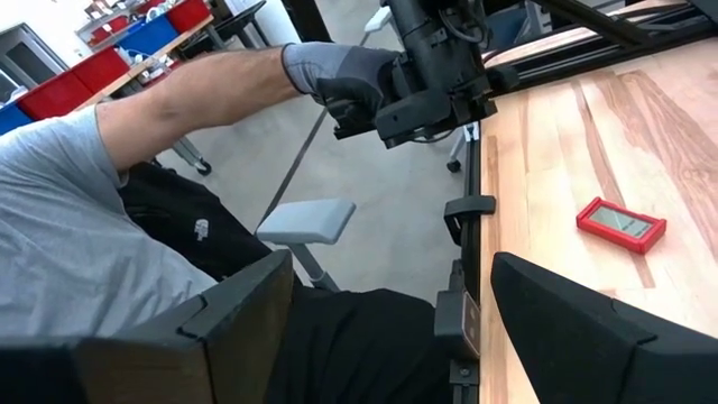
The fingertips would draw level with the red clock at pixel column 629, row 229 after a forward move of 20.7 cm.
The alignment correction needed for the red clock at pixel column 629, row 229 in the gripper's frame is 23.7 cm to the right and 8.4 cm down.
